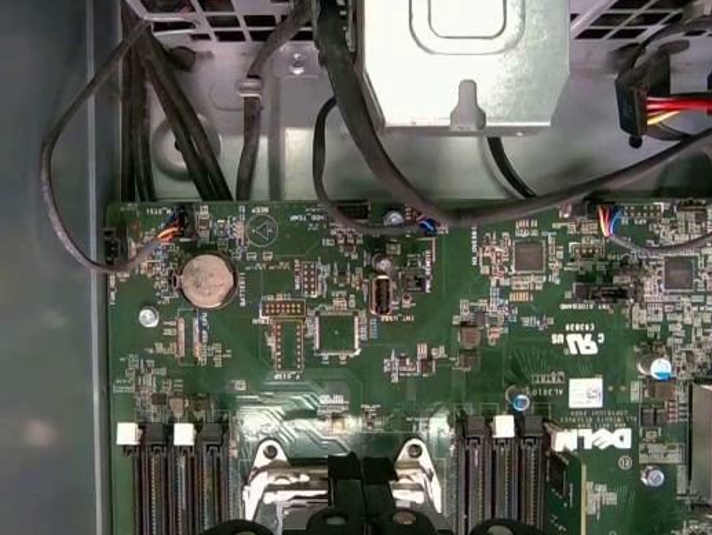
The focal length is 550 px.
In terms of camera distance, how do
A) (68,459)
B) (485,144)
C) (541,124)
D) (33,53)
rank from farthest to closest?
1. (485,144)
2. (68,459)
3. (33,53)
4. (541,124)

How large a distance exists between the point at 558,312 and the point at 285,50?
14.8 centimetres

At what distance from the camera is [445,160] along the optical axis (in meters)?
0.223

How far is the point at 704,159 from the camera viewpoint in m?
0.228

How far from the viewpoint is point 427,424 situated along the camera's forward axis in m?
0.212

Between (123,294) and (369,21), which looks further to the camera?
(123,294)

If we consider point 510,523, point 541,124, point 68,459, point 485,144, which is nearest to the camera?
point 510,523

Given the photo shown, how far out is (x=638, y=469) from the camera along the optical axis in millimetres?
217

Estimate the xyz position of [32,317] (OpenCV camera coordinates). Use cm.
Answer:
(-9.8, 1.5, 15.9)

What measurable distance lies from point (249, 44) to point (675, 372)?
0.690 feet

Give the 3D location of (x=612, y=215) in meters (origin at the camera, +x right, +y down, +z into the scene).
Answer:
(0.089, -0.018, 0.194)

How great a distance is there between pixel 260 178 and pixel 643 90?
0.455ft

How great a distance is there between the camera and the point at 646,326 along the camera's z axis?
0.706 feet

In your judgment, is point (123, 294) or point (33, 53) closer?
point (33, 53)

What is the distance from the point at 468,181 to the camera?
0.224 m

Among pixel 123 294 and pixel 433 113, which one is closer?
pixel 433 113

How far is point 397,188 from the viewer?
15.6 centimetres

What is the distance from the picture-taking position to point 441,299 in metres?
0.211

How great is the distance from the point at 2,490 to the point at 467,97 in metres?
0.159

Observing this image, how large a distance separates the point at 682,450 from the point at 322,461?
0.140 meters

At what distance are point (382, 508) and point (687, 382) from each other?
15.9 cm

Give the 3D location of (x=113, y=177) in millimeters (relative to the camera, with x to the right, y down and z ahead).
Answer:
(-97, -36, 212)

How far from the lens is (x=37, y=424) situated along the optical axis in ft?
0.528
